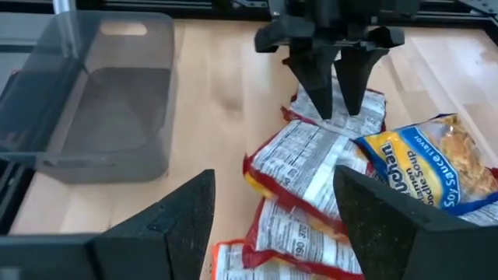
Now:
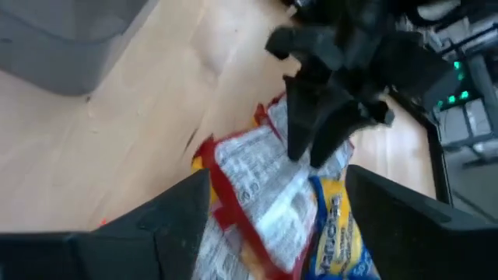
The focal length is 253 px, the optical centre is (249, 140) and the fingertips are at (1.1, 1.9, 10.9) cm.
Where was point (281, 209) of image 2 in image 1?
[323, 177]
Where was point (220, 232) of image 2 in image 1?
[288, 214]
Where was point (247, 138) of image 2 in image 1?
[277, 140]
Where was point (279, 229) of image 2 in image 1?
[325, 194]
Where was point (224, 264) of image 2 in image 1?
[300, 232]
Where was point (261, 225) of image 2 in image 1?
[308, 197]
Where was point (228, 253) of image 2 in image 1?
[300, 225]
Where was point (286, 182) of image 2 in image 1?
[325, 154]
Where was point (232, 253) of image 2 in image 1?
[303, 224]
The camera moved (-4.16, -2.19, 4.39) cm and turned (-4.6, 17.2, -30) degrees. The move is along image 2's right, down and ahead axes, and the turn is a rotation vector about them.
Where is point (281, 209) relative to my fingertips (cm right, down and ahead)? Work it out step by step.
Same point in image 1: (323, 177)
Lens distortion: small
Corrected for the turn = (323, 177) rotated by (4.6, -17.2, 30) degrees = (226, 168)
Shift in x = 226 − 281 = -55 px
Pixels from centre = 226 − 249 = -23 px
Depth = (focal length × move right − pixels from centre × move ahead) / shift = (253 × (-4.16) − (-23) × 4.39) / (-55) = (-1052.48 − (-100.97)) / (-55) = -951.51 / (-55) = 17.3 cm
Right of the camera = (x − centre x) × depth / focal length = (281 − 249) × 17.3 / 253 = 2.2 cm
Down from the camera = (y − centre y) × depth / focal length = (209 − 140) × 17.3 / 253 = 4.7 cm
From the fingertips = (right, down, depth) − fingertips = (2.2, 4.7, 17.3) − (1.1, 1.9, 10.9) = (1.1, 2.8, 6.4) cm
Between the fingers? no
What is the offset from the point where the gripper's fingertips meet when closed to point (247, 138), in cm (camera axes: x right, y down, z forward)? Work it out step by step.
Same point in image 1: (277, 140)
Lens distortion: small
Corrected for the turn = (277, 140) rotated by (4.6, -17.2, 30) degrees = (205, 115)
Shift in x = 205 − 247 = -42 px
Pixels from centre = 205 − 249 = -44 px
Depth = (focal length × move right − pixels from centre × move ahead) / shift = (253 × (-4.16) − (-44) × 4.39) / (-42) = (-1052.48 − (-193.16)) / (-42) = -859.32 / (-42) = 20.5 cm
Right of the camera = (x − centre x) × depth / focal length = (247 − 249) × 20.5 / 253 = -0.2 cm
Down from the camera = (y − centre y) × depth / focal length = (138 − 140) × 20.5 / 253 = -0.2 cm
From the fingertips = (right, down, depth) − fingertips = (-0.2, -0.2, 20.5) − (1.1, 1.9, 10.9) = (-1.3, -2.1, 9.6) cm
Between the fingers? no
